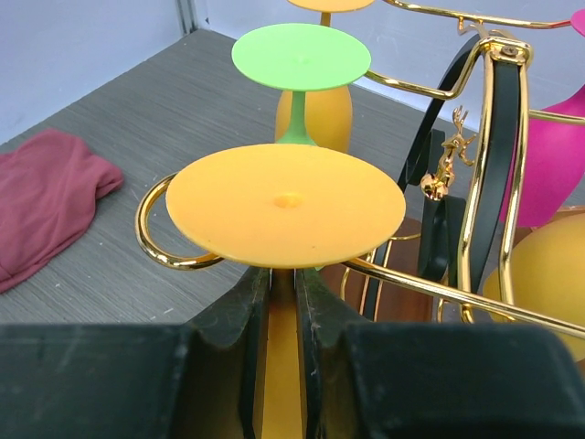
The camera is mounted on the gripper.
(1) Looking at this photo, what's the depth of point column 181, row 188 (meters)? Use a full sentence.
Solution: In this image, the depth of point column 181, row 188 is roughly 0.111 metres.
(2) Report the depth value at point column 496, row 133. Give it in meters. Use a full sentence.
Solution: The picture puts point column 496, row 133 at a depth of 0.144 metres.
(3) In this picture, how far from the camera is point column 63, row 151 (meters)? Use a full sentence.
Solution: Relative to the camera, point column 63, row 151 sits at a depth of 0.496 metres.
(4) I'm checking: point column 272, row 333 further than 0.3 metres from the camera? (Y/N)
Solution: N
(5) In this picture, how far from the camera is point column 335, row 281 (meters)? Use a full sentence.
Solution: The distance from the camera to point column 335, row 281 is 0.397 metres.
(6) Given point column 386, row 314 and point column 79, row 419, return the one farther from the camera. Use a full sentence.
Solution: Of point column 386, row 314 and point column 79, row 419, the one farther from the camera is point column 386, row 314.
